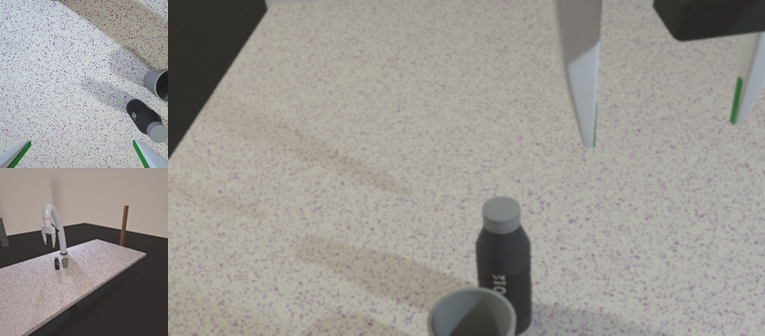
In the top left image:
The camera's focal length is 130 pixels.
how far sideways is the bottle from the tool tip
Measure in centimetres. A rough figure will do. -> right: 10
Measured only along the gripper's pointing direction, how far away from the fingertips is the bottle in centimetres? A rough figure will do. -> 9
